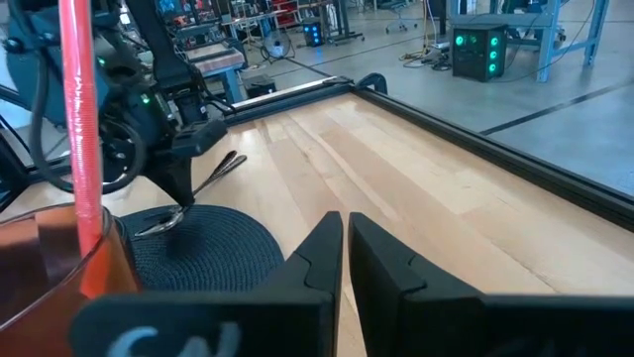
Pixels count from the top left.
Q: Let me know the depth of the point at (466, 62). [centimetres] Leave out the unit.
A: 295.1
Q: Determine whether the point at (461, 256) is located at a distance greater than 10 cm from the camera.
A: yes
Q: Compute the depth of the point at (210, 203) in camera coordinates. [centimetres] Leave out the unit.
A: 45.4
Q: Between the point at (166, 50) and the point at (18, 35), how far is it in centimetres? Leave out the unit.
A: 38.4
